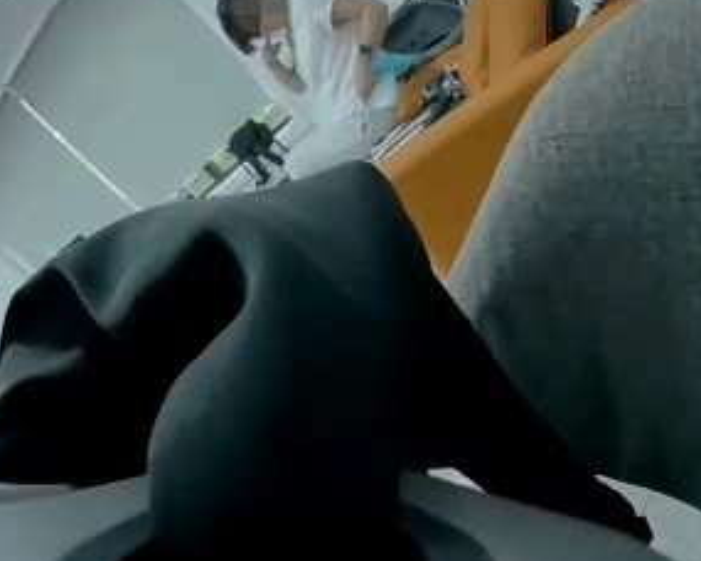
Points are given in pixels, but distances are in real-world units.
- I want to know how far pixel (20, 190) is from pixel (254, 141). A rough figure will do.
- Roughly 2.5 meters
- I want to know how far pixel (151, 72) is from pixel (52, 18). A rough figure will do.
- Roughly 1.0 meters
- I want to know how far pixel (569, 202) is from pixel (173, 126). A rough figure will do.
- Roughly 3.2 meters
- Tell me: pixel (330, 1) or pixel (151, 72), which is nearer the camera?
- Pixel (330, 1)
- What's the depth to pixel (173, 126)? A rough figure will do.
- Roughly 2.7 meters
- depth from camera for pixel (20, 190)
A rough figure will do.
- Roughly 2.8 meters
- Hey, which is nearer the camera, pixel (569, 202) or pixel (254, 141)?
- Pixel (569, 202)
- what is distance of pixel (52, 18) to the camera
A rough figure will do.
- Roughly 2.0 meters
